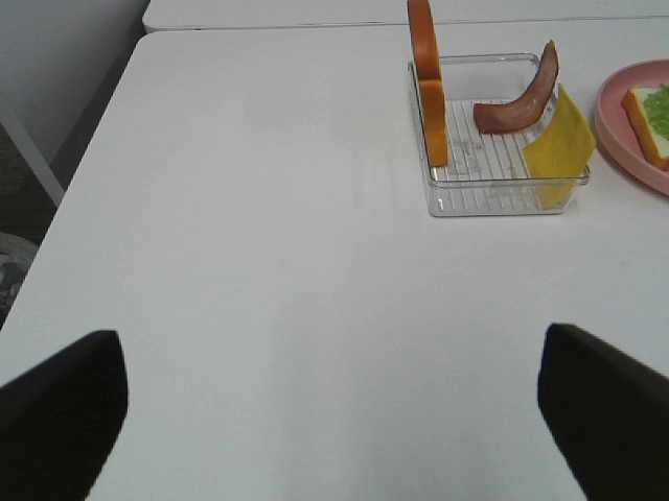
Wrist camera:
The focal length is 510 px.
Next: pixel x=659, y=99 or pixel x=410, y=260, which is closer to the camera?
A. pixel x=659, y=99 B. pixel x=410, y=260

B.

Which one is closer to the lens, pixel x=234, y=454 or pixel x=589, y=260, in this image?
A. pixel x=589, y=260 B. pixel x=234, y=454

B.

Camera-to-pixel x=644, y=283 range?
A. 234.9 centimeters B. 132.1 centimeters C. 74.2 centimeters D. 41.7 centimeters

D.

Is pixel x=548, y=99 nearer to the camera than pixel x=423, y=435, or the other way round?
A. pixel x=423, y=435 B. pixel x=548, y=99

A.

Find the distance between pixel x=589, y=260 and pixel x=659, y=99.
A. 5.1 centimeters B. 2.5 centimeters C. 21.2 centimeters D. 10.4 centimeters

C.

Compute the norm of the vector from pixel x=410, y=260 to pixel x=644, y=283.
A. 18.6 centimeters B. 9.0 centimeters

A.

